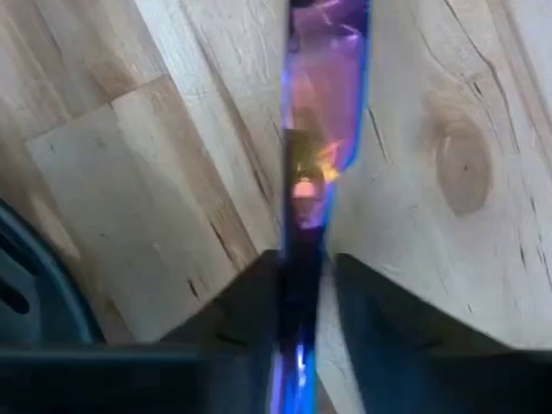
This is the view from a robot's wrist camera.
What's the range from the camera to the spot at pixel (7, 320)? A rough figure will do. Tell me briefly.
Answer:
The camera sees the spot at pixel (7, 320) at a depth of 107 millimetres.
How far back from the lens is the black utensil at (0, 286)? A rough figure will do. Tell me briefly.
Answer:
The black utensil at (0, 286) is at a depth of 106 millimetres.
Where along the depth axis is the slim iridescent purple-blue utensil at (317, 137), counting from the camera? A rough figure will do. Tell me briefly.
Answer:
In camera coordinates, the slim iridescent purple-blue utensil at (317, 137) has a depth of 91 millimetres.
